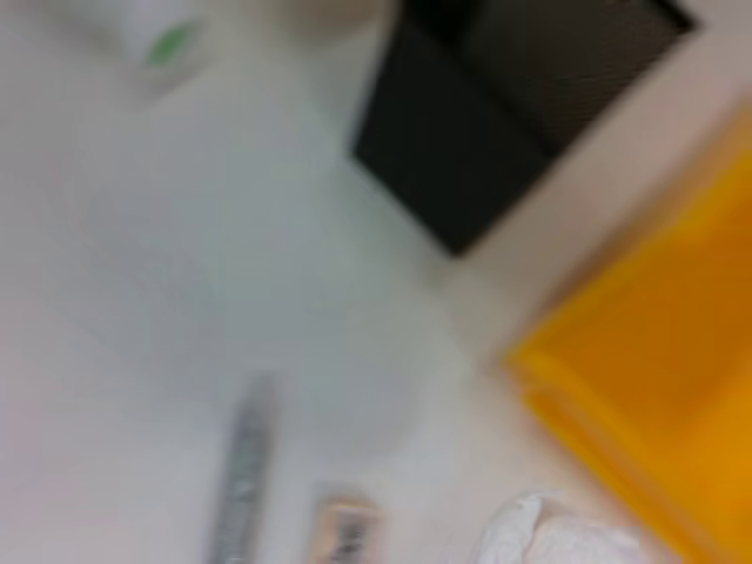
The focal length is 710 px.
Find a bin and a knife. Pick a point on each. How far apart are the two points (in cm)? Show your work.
Bin: pixel (658, 389), depth ≈ 31.9 cm
Knife: pixel (241, 471), depth ≈ 27.9 cm
Difference in the image plane ≈ 18.0 cm
Depth difference = 31.9 - 27.9 = 4.0 cm
Distance = √(difference in the image plane² + depth difference²) = √(18.0² + 4.0²) = 18.4 cm
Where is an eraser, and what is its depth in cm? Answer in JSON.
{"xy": [347, 530], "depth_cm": 28.0}
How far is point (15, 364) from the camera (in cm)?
27.4
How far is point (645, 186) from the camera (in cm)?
34.8
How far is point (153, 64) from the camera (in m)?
0.299
